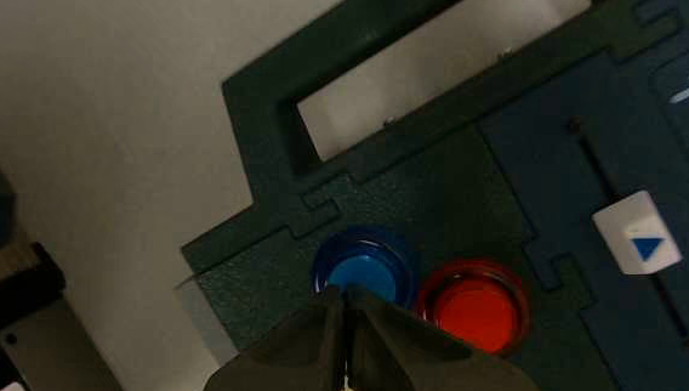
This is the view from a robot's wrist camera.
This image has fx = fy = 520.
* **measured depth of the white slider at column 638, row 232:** 5.2 inches
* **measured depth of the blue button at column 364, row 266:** 5.9 inches
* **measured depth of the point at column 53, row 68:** 9.9 inches
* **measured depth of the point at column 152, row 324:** 10.6 inches
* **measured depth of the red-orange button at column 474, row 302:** 5.8 inches
